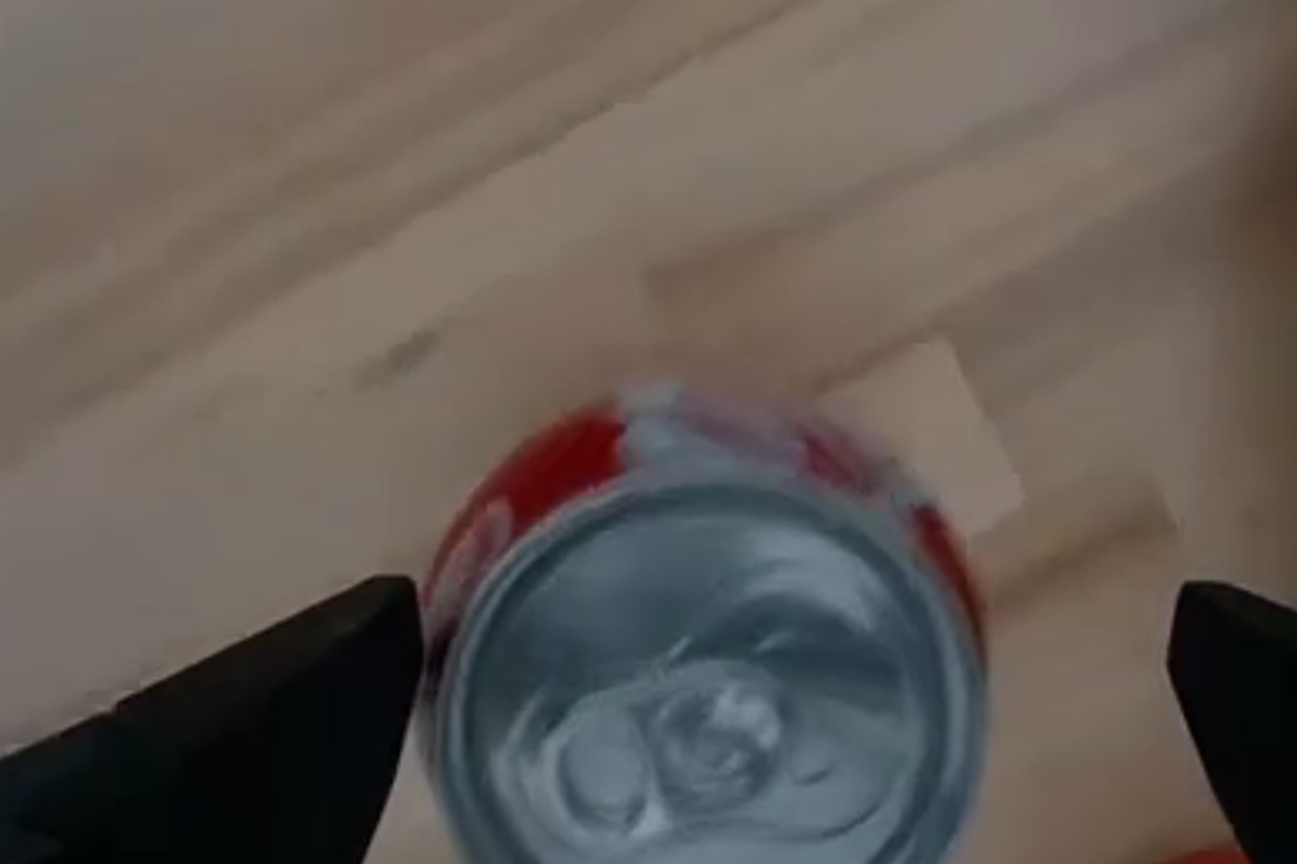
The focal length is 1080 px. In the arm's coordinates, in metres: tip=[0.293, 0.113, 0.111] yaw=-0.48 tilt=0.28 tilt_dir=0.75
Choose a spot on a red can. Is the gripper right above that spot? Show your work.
Red can: pixel (711, 695)
Where the gripper would land: (806, 635)
Offset right in the image ≈ -0.010 m
Offset up in the image ≈ -0.004 m
Image right, in the arm's axes = (cos(yaw), sin(yaw)) = (cos(-0.48), sin(-0.48)) = (0.887, -0.462)
Image up, in the arm's axes = (-sin(yaw), cos(yaw)) = (0.462, 0.887)
Move = offset right * image right + offset up * image up = -0.010 * (0.887, -0.462) + (-0.004) * (0.462, 0.887) = (-0.011, 0.001) m
Goal = tip + move = (0.293, 0.113) + (-0.011, 0.001) = (0.282, 0.114) m
Distance to move = sqrt((-0.011)^2 + 0.001^2) = 0.011 m
Lined up (within 0.02 m)? 0.011 < 0.02, so yes
